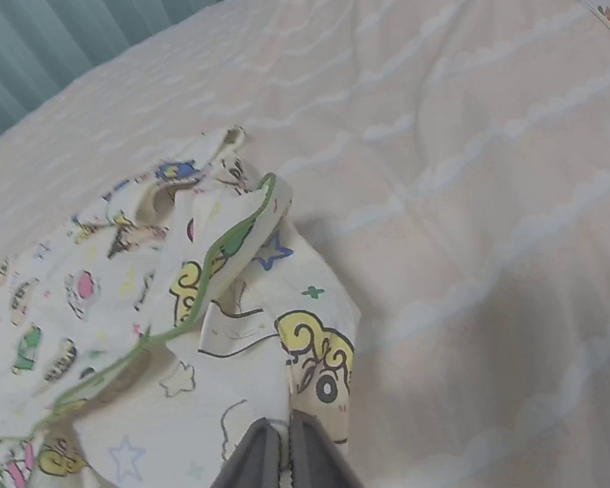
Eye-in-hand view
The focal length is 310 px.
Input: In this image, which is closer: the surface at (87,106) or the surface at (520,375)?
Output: Pretty sure it's the surface at (520,375).
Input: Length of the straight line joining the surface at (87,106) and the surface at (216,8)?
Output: Looks like 51.1cm.
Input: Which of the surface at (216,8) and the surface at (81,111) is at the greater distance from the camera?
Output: The surface at (216,8) is the farther one.
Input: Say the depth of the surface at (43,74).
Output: The depth is 97.0cm.
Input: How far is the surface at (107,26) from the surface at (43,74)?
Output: My estimate is 35.5cm.
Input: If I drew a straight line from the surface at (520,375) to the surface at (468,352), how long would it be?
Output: That's roughly 2.9cm.
